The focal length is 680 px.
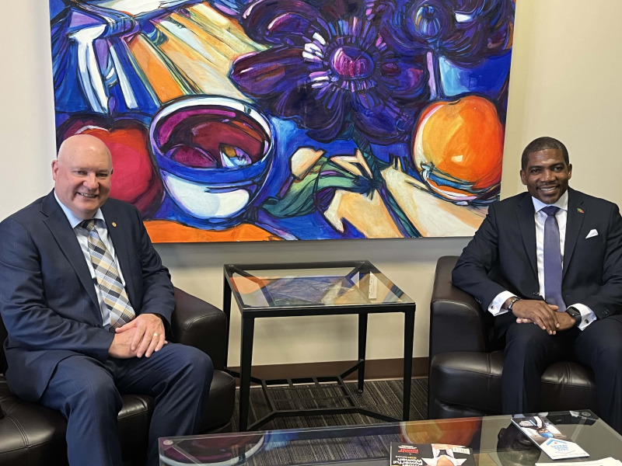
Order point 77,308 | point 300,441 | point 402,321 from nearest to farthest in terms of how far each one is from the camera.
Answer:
1. point 300,441
2. point 77,308
3. point 402,321

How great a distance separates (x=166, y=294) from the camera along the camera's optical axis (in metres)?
2.91

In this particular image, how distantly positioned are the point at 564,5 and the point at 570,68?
334 millimetres

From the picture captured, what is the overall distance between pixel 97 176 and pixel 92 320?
57 cm

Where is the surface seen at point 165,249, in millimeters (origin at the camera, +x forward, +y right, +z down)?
(3455, -740, 85)

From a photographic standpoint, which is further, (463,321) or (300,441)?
(463,321)

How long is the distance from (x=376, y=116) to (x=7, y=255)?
1.85 meters

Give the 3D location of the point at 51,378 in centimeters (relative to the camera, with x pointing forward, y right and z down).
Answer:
(244, -93, 52)

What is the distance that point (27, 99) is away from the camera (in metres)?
3.18

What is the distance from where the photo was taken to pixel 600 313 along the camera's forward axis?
9.82 ft

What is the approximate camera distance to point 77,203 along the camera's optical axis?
2.67 metres

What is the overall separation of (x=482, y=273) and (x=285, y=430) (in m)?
1.33

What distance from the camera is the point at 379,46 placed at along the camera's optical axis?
3.40 m

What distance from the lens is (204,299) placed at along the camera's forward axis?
11.7 feet

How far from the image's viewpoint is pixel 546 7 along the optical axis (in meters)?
3.61

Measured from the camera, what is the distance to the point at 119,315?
2.76 m

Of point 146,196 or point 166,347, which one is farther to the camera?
point 146,196

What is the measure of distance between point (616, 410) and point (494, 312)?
627 millimetres

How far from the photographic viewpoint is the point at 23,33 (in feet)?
10.2

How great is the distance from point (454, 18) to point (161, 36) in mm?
1464

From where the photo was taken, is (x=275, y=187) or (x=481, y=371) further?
(x=275, y=187)

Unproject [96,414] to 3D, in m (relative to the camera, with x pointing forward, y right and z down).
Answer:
(2.31, -0.73, 0.62)

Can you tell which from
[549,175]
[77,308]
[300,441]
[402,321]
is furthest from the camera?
[402,321]
